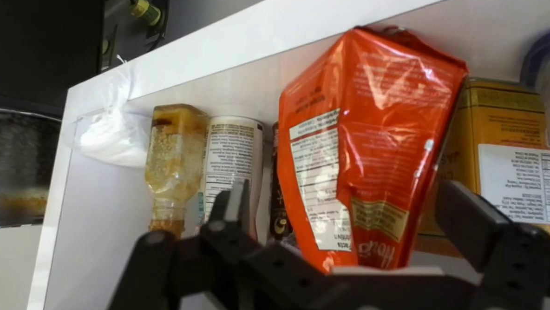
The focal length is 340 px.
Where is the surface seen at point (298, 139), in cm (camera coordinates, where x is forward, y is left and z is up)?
(19.4, -1.3, 0.9)

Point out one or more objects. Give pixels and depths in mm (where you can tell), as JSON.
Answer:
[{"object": "yellow tin", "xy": [504, 111], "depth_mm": 201}, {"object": "glass bottle", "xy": [172, 158]}, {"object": "white-labelled canister", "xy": [234, 158], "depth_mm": 316}, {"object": "white bag", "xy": [116, 138], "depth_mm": 321}, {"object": "packet", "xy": [378, 107], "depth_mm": 164}]

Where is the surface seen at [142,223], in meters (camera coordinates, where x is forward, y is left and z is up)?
(0.397, 0.154, -0.079)

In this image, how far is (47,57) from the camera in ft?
1.365

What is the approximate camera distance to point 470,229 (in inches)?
5.30

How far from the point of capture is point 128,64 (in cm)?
31.7

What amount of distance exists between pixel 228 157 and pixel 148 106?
8.5 cm

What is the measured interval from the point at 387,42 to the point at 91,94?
1.040 feet

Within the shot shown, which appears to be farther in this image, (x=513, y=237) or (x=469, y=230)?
(x=469, y=230)

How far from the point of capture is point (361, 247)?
0.552ft

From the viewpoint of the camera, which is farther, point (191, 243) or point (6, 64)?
point (6, 64)

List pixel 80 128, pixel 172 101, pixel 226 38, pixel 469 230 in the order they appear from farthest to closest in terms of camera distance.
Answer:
pixel 80 128 > pixel 172 101 > pixel 226 38 > pixel 469 230

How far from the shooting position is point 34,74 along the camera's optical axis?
0.404 meters

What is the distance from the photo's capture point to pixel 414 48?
0.165m

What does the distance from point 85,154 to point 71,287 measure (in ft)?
0.441

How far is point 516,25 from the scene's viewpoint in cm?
15.5

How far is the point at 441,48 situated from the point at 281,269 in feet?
0.495

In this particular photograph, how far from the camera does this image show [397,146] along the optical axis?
16.1 centimetres
